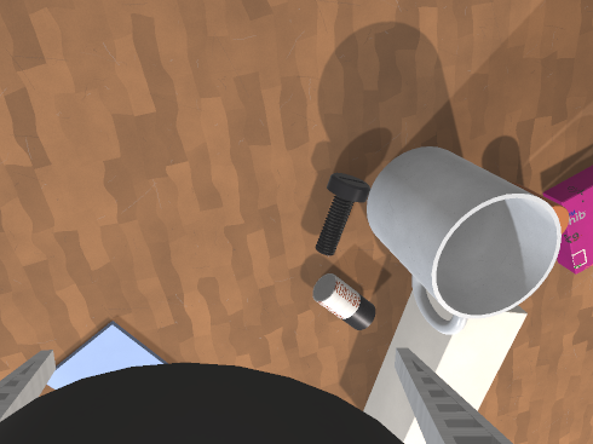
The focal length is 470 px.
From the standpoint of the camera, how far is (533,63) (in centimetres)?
36.3

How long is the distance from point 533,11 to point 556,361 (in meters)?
0.362

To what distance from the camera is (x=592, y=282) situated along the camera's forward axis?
0.487 meters

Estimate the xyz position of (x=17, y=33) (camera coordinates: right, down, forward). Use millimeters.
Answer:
(-162, -110, 259)

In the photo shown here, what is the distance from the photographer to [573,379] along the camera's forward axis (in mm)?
547

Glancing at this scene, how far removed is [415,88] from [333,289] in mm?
162

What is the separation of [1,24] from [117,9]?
2.60 inches

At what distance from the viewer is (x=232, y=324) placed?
391 millimetres

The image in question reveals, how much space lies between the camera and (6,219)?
0.303 meters

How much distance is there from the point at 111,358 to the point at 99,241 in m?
0.102

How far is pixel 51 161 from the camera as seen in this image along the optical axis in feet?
0.968

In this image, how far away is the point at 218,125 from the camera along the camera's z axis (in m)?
0.316

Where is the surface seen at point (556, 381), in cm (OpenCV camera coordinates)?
(27.9, 17.2, 54.0)

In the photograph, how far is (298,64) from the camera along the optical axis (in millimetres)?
314
